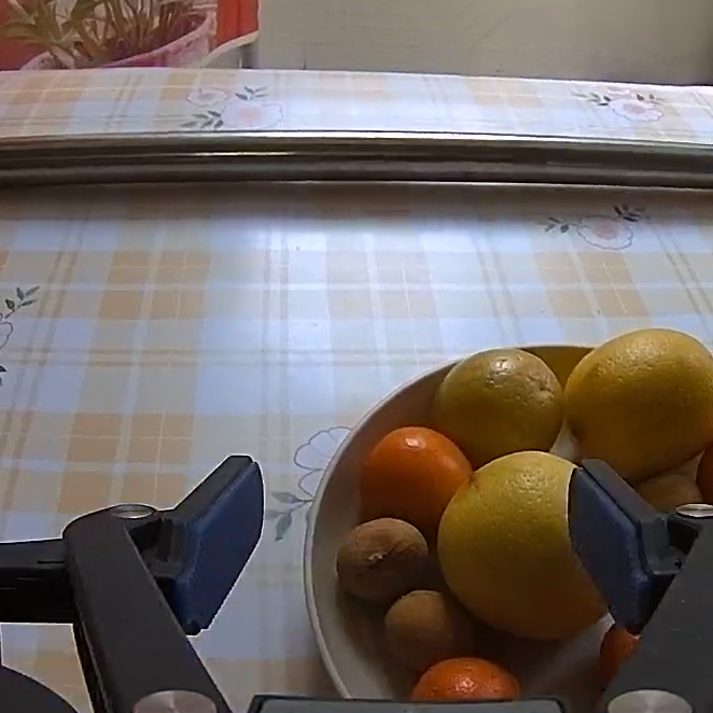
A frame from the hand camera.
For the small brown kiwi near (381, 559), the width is 0.029 meters.
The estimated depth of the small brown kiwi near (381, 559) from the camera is 0.237 meters.
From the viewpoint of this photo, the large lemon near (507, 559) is 0.216 meters away.
